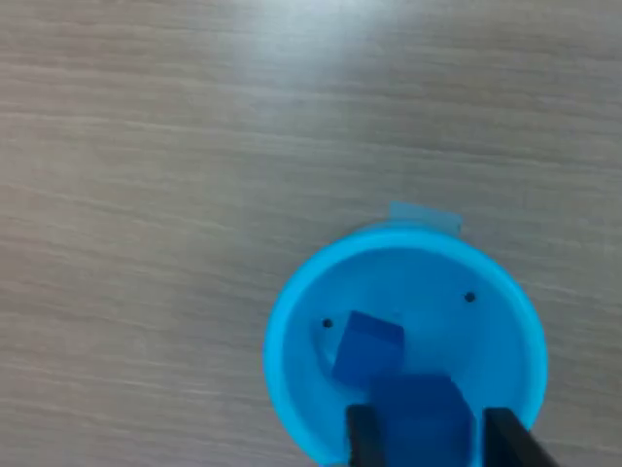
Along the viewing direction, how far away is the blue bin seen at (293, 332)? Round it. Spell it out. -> twenty-four centimetres
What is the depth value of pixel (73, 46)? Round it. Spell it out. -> twenty-eight centimetres
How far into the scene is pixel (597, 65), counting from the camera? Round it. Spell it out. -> twenty-six centimetres
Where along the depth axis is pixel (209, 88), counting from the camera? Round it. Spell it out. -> twenty-eight centimetres
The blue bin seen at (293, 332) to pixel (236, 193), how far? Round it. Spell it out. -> eight centimetres
